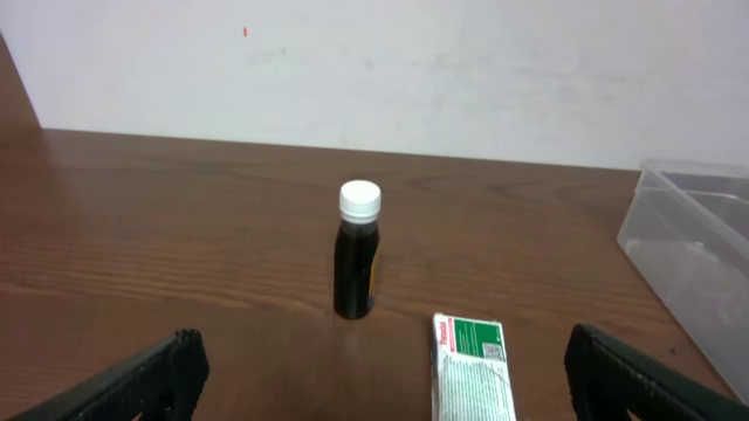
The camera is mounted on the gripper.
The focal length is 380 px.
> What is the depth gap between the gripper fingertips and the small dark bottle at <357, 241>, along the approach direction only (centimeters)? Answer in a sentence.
The gripper's remaining advance to be level with the small dark bottle at <357, 241> is 17.2 cm.
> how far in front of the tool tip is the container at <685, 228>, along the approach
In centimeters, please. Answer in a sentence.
Measured along the approach axis, the fingertips are short of the container at <685, 228> by 22.7 cm.
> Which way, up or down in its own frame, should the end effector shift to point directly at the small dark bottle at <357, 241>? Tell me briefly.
Move down.
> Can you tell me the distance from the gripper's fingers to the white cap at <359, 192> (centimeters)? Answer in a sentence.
The Euclidean distance from the gripper fingertips to the white cap at <359, 192> is 18.4 cm.
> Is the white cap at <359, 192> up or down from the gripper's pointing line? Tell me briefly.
The gripper should go down.
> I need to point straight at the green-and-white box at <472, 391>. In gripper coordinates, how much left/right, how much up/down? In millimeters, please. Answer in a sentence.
The gripper should go 59 mm to the right and 131 mm down.
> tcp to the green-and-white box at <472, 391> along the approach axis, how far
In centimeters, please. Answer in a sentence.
For the fingertips to be even with the green-and-white box at <472, 391>, the arm must advance 9.1 cm.
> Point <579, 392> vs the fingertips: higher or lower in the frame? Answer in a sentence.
In the frame, point <579, 392> appears lower than the fingertips.
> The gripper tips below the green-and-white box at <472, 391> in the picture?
No.
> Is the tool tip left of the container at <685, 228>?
yes
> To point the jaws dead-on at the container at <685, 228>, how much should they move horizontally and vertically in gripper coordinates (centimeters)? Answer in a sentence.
The gripper should go 27.7 cm to the right and 9.1 cm down.
